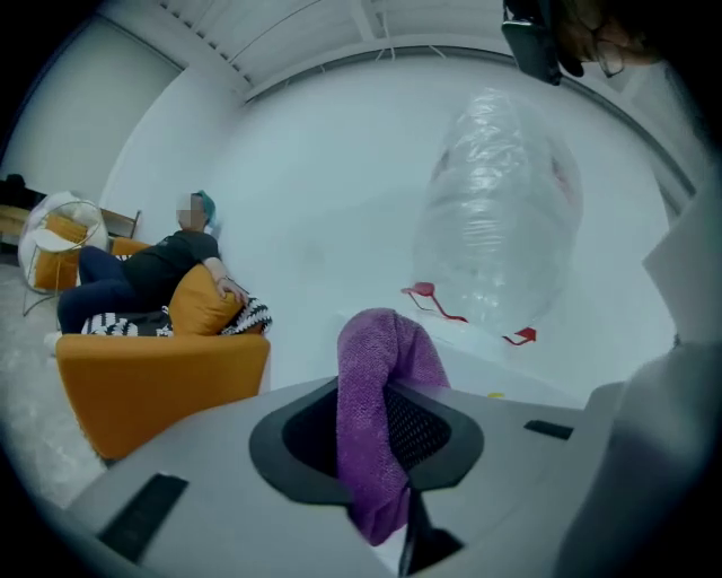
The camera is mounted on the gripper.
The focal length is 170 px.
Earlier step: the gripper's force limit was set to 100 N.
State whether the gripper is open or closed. Closed, holding a purple cloth
Can you tell me whether the point at (236, 166) or the point at (362, 343) is closer to the camera? the point at (362, 343)
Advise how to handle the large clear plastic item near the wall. Gently, away from sharp edges
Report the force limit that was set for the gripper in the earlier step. 100 N
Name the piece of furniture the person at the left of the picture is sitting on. An orange sofa
I wonder if the point at (320, 403) is further away from the camera than the point at (231, 241). no
